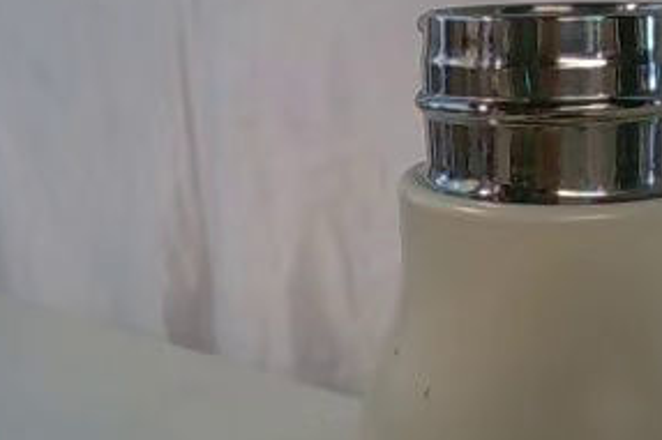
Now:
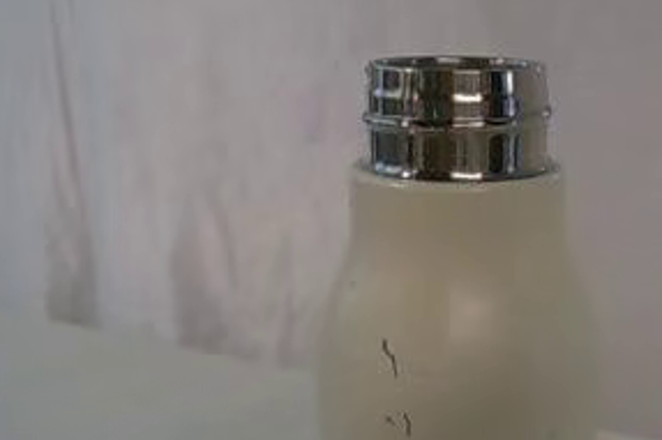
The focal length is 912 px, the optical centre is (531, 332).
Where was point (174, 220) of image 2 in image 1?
[292, 241]
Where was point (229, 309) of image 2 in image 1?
[345, 337]
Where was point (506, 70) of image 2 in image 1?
moved
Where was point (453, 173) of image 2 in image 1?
moved
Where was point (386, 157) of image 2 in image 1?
moved
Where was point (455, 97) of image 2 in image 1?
moved
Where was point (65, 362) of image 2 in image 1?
[176, 391]
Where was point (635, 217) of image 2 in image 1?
out of view
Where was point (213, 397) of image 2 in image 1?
out of view
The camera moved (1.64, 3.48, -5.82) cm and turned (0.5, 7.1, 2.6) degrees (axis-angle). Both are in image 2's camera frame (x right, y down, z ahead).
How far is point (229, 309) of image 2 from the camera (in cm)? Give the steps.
In image 1: (345, 337)
Lens distortion: small
Without the rotation = (345, 337) rotated by (-0.5, -7.1, -2.6) degrees = (224, 357)
Disparity in y = 357 - 309 = 48 px
Pixels from centre = 357 - 332 = 25 px
Depth = (focal length * move down - pixels from centre * move ahead) / disparity = (912 * 3.48 - 25 * (-5.82)) / 48 = (3173.76 - (-145.5)) / 48 = 3319.26 / 48 = 69.2 cm
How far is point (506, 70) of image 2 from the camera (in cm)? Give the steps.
In image 1: it moved, so can't triangulate
Estimated depth ≈ 17.8 cm
